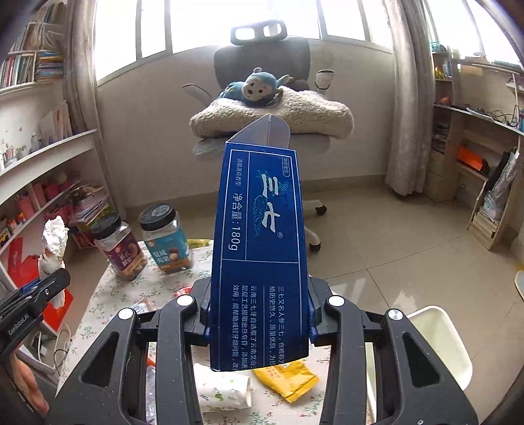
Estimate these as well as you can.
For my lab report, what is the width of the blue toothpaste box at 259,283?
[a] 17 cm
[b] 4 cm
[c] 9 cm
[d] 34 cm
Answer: b
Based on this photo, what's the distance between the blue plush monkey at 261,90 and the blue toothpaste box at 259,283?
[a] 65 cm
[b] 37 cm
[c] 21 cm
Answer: a
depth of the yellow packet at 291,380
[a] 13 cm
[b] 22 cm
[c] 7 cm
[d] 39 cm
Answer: b
